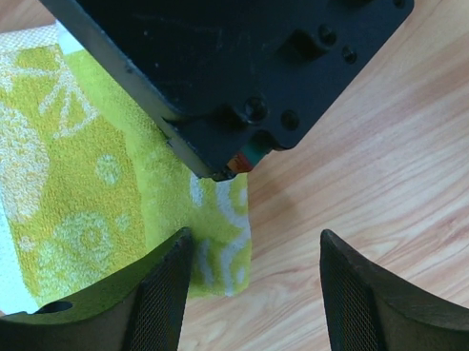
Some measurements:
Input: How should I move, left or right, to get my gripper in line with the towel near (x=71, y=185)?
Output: Left.
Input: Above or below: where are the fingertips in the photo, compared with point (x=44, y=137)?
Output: Below.
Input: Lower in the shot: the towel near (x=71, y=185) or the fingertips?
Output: The fingertips.
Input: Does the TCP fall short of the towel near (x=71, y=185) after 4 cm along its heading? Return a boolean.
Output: False
